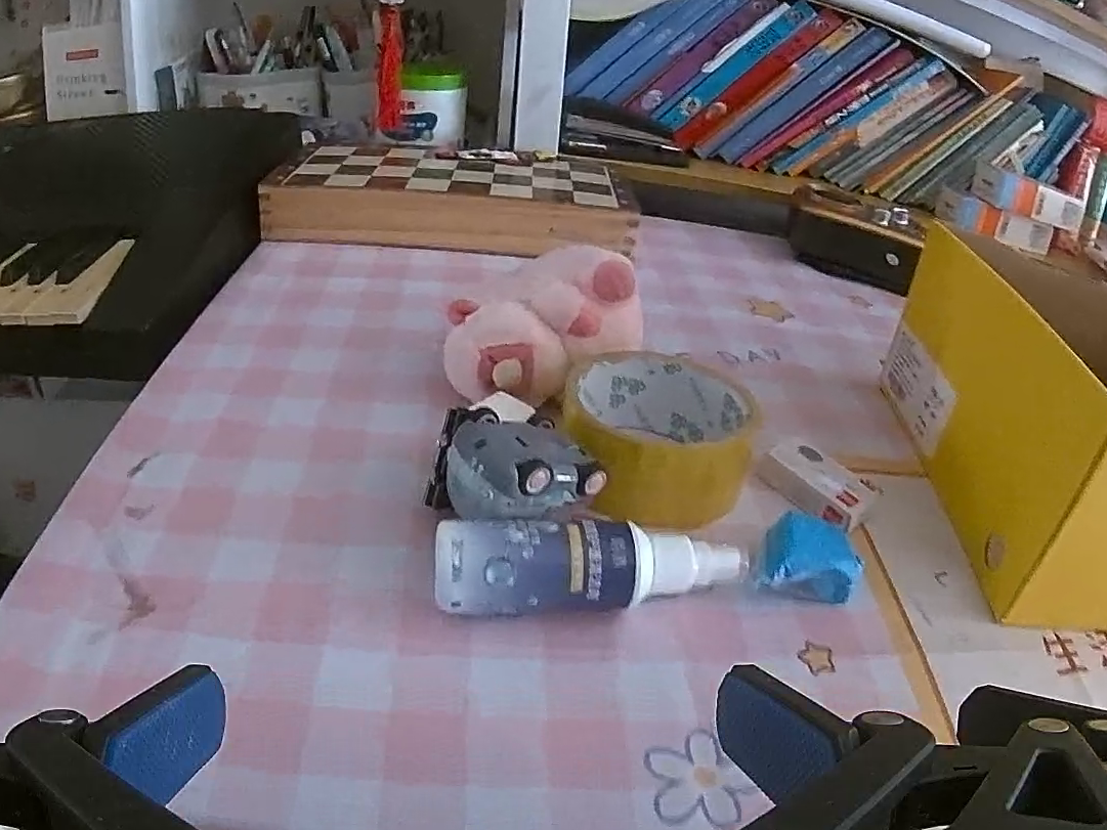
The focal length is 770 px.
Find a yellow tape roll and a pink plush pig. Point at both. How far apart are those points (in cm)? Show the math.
Yellow tape roll: at (680, 407), depth ≈ 36.4 cm
Pink plush pig: at (566, 306), depth ≈ 35.1 cm
Difference in the image plane ≈ 7.4 cm
Depth difference = 36.4 - 35.1 = 1.3 cm
Distance = √(difference in the image plane² + depth difference²) = √(7.4² + 1.3²) = 7.5 cm
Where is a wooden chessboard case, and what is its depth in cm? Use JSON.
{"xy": [526, 204], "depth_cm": 51.9}
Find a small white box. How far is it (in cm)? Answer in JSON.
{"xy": [83, 56], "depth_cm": 66.0}
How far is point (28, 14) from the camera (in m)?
0.776
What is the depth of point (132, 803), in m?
0.073
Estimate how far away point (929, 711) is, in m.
0.246
